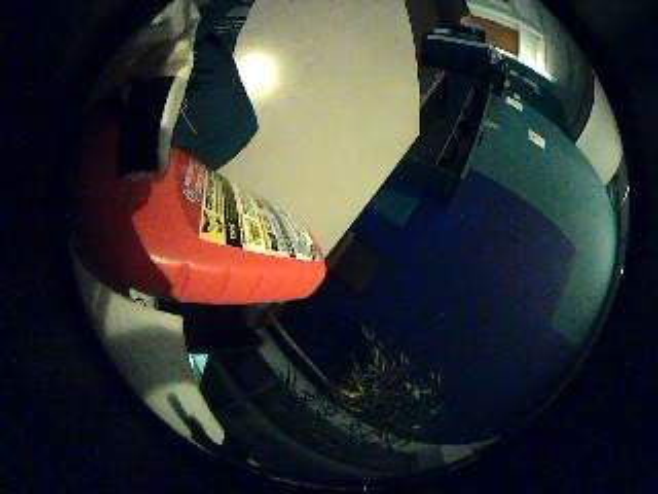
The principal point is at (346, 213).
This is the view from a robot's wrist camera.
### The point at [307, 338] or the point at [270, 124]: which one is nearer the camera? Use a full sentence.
Weighing the point at [307, 338] against the point at [270, 124] for camera distance, the nearer is the point at [270, 124].

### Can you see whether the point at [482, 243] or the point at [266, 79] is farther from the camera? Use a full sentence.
For the point at [482, 243] versus the point at [266, 79], the deeper object is the point at [482, 243].

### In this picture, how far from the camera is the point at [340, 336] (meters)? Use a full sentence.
Measured from the camera, the point at [340, 336] is 1.324 meters away.

